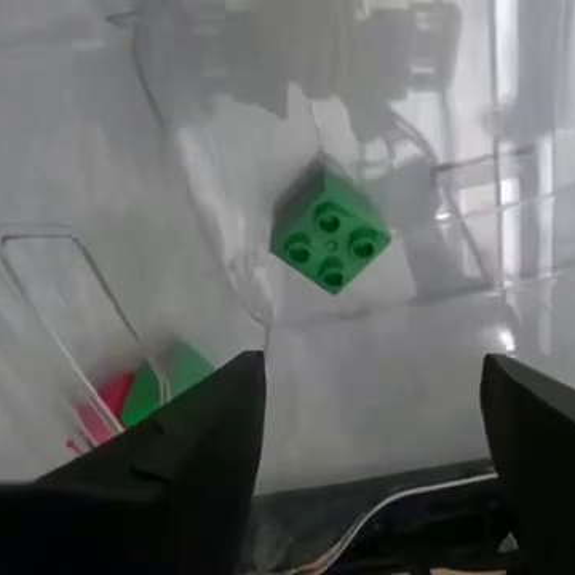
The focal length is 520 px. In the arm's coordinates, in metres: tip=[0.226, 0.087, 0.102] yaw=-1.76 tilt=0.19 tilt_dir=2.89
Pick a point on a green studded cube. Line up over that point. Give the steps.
Green studded cube: at (331, 240)
Spot straight below the gripper: (359, 203)
Offset right in the picture ≈ -0.011 m
Offset up in the picture ≈ -0.013 m
Picture right, in the arm's axes = (cos(yaw), sin(yaw)) = (cos(-1.76), sin(-1.76)) = (-0.188, -0.982)
Picture up, in the arm's axes = (-sin(yaw), cos(yaw)) = (0.982, -0.188)
Move = offset right * picture right + offset up * picture up = -0.011 * (-0.188, -0.982) + (-0.013) * (0.982, -0.188) = (-0.011, 0.013) m
Target = tip + move = (0.226, 0.087) + (-0.011, 0.013) = (0.215, 0.100) m
Distance to move = sqrt((-0.011)^2 + 0.013^2) = 0.017 m
Lined up before moving (within 0.02 m)? 0.017 < 0.02, so yes
